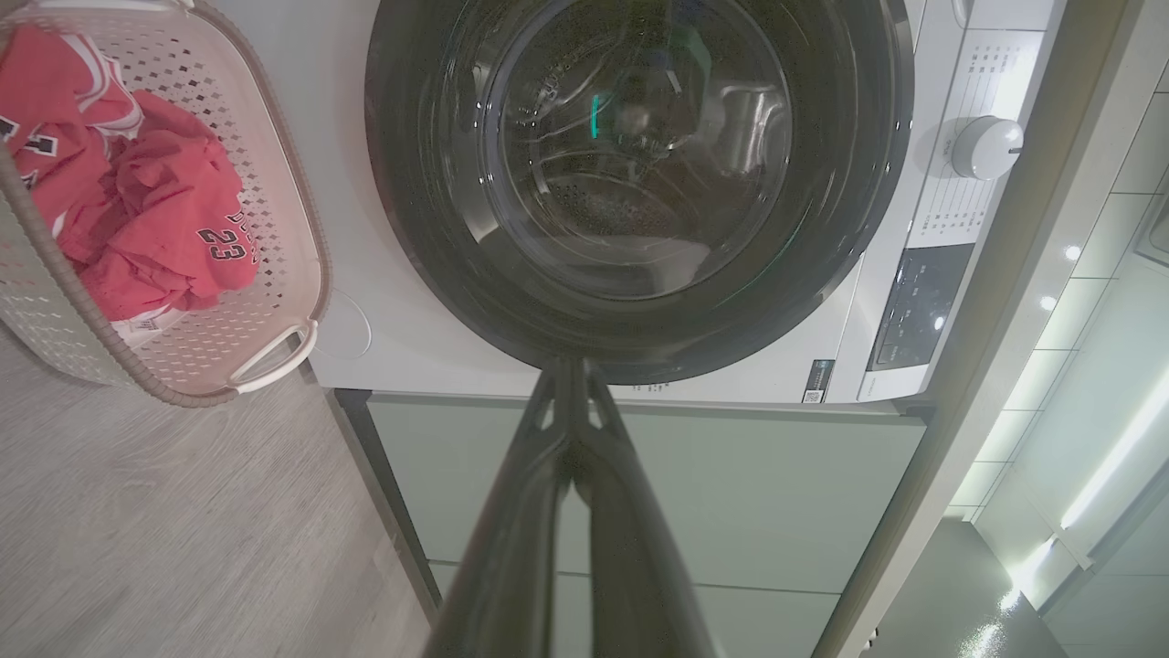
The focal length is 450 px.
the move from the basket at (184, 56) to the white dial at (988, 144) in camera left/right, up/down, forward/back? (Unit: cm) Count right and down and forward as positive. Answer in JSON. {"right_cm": 72.7, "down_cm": 6.7, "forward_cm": 3.0}
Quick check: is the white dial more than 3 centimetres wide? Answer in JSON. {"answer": true}
